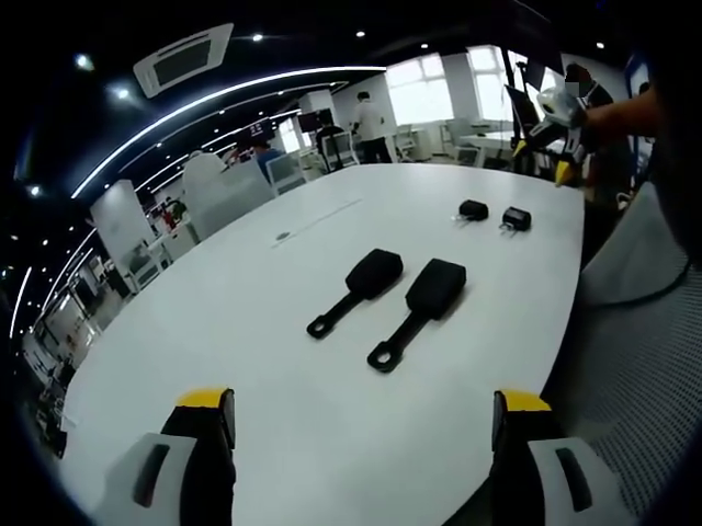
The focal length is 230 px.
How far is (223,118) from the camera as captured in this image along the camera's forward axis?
3.92m

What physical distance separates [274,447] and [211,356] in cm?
19.1

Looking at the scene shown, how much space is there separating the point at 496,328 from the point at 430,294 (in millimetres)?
83

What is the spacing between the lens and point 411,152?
12.850 feet

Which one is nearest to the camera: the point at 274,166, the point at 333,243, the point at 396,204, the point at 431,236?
the point at 431,236

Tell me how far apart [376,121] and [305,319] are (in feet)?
11.19

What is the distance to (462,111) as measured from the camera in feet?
10.28

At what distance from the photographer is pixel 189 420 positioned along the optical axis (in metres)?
0.06

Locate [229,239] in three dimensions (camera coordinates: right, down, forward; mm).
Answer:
(-456, -140, 704)

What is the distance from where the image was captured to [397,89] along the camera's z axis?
368.0cm

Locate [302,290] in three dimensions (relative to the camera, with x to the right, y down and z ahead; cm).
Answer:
(-9.2, 1.7, 35.4)

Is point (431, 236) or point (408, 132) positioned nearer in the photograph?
point (431, 236)

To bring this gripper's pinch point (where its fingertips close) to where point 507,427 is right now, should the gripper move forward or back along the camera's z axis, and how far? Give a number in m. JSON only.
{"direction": "back", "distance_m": 0.055}

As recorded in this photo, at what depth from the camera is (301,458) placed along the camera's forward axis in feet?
0.52

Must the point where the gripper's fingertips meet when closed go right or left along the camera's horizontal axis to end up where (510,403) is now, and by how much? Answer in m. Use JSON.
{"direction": "right", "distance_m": 0.061}

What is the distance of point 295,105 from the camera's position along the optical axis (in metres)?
4.91

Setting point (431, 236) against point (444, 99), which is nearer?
point (431, 236)

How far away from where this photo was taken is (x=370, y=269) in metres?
0.31

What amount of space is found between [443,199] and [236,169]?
118.7cm

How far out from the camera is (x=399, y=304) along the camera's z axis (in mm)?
282

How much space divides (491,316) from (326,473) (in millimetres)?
230

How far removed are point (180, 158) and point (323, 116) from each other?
465.0cm

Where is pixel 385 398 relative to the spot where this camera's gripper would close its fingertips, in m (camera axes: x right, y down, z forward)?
(0.018, 0.050, 0.076)

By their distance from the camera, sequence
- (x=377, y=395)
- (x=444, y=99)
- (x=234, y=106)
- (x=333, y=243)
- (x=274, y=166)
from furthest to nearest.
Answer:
(x=234, y=106), (x=444, y=99), (x=274, y=166), (x=333, y=243), (x=377, y=395)

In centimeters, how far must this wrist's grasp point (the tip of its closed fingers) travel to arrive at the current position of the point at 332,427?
10.3

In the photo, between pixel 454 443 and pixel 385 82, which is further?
pixel 385 82

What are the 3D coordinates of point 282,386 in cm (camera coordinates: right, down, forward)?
(-8.7, 11.7, 22.6)
